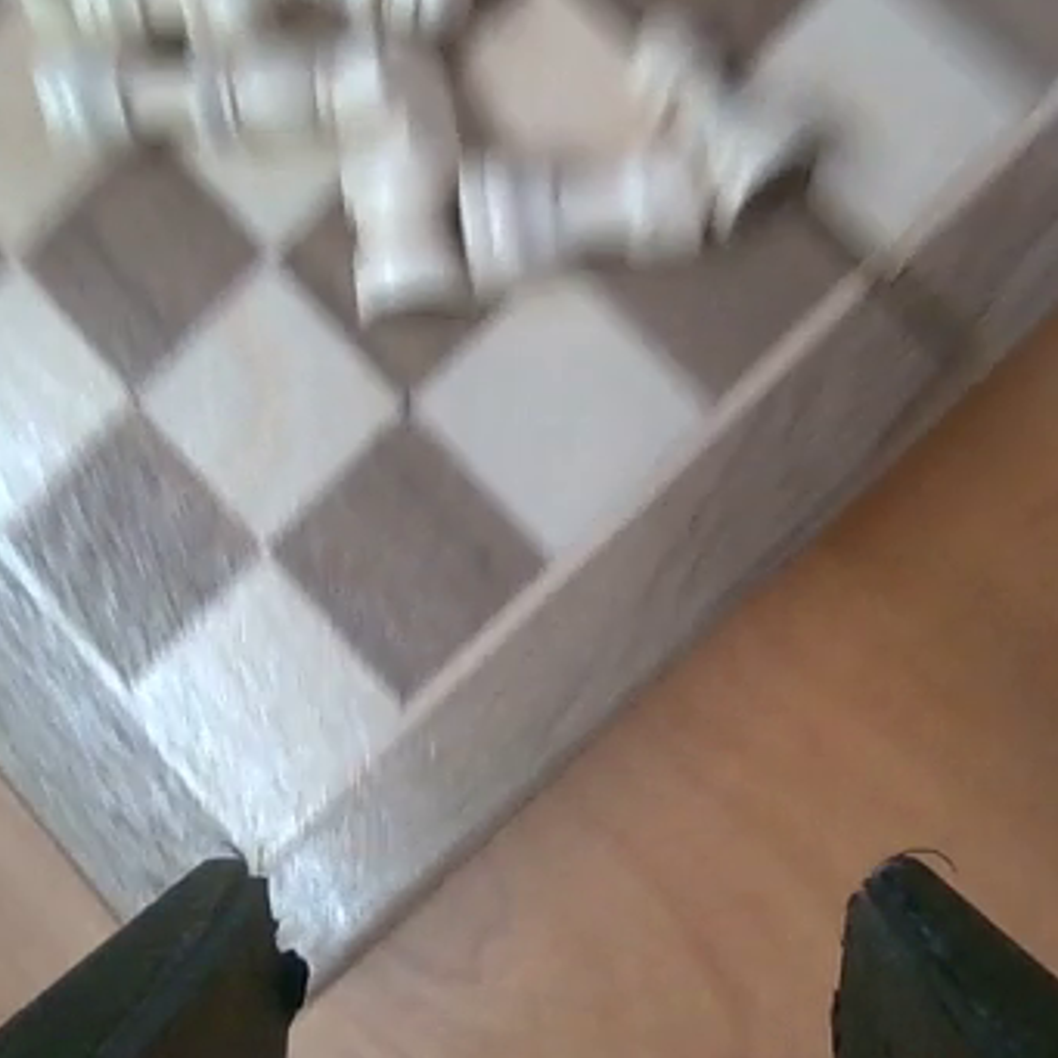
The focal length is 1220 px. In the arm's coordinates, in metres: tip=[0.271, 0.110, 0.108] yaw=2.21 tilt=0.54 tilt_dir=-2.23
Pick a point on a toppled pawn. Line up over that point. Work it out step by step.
Toppled pawn: at (746, 144)
Spot straight below the gripper: (660, 748)
Offset right in the picture: about 0.014 m
Offset up in the picture: about 0.081 m
Picture right, in the arm's axes = (cos(yaw), sin(yaw)) = (cos(2.21), sin(2.21)) = (-0.597, 0.803)
Picture up, in the arm's axes = (-sin(yaw), cos(yaw)) = (-0.803, -0.597)
Move = offset right * picture right + offset up * picture up = 0.014 * (-0.597, 0.803) + 0.081 * (-0.803, -0.597) = (-0.073, -0.037) m
Target = tip + move = (0.271, 0.110) + (-0.073, -0.037) = (0.198, 0.073) m
Distance to move = sqrt((-0.073)^2 + (-0.037)^2) = 0.082 m
Lined up before the move (within 0.02 m)? 0.082 >= 0.02, so no
